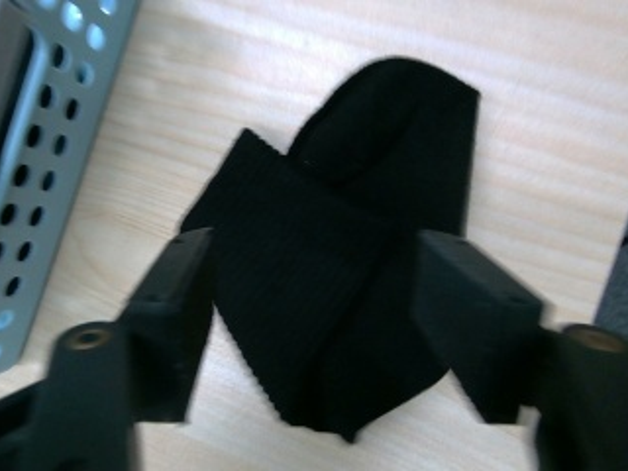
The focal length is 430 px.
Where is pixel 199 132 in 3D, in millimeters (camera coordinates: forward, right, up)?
(179, -49, 44)

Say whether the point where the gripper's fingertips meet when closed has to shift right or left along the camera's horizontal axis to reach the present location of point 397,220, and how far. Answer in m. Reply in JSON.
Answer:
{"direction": "right", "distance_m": 0.032}

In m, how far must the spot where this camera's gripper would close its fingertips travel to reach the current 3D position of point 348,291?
0.055

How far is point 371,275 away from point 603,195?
0.299 feet

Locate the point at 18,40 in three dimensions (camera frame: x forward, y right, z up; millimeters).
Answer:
(110, -81, 54)

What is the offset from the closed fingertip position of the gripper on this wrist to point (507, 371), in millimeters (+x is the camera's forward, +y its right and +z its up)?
(-37, 34, -17)

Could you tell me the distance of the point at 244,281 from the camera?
0.553 feet

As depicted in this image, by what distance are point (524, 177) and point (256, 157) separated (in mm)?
104

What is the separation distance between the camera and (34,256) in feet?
0.550

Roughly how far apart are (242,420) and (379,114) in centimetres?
13.5

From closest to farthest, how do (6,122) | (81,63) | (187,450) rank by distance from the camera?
(6,122) < (81,63) < (187,450)

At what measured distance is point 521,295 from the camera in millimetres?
74

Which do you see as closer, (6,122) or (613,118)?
(6,122)

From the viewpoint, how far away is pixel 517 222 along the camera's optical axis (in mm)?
170

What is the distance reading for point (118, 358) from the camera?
61 millimetres

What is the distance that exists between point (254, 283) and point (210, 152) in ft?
0.194

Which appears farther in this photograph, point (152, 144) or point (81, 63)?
point (152, 144)

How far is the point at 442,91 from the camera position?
0.532 ft

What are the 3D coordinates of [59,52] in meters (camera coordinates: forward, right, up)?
(0.148, -0.093, 0.067)

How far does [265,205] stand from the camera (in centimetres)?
16.7

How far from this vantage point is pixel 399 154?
0.545ft

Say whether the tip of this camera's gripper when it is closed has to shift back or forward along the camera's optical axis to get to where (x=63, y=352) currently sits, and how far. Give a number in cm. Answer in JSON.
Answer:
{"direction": "back", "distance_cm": 5.2}

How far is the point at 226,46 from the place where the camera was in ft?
0.588

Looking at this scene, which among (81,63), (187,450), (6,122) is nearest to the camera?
(6,122)

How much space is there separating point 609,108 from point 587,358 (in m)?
0.140
